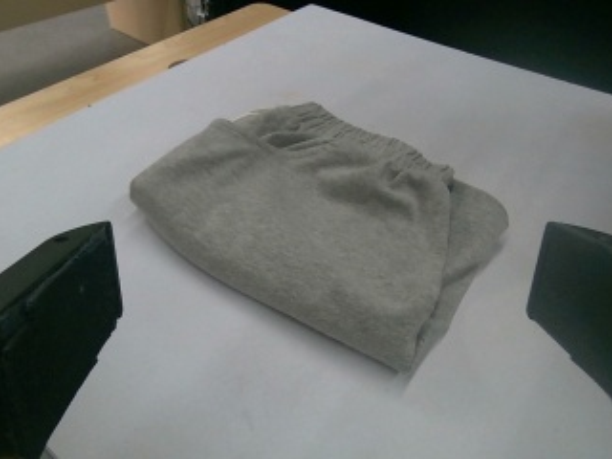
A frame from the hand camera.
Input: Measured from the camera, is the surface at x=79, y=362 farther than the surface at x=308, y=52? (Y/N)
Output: N
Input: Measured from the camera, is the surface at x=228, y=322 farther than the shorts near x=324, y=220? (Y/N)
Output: N
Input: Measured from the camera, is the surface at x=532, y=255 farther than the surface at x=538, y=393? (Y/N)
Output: Y
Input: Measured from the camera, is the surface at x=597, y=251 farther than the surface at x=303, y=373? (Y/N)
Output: N
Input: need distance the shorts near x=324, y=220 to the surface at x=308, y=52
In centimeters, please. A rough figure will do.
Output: ~31 cm
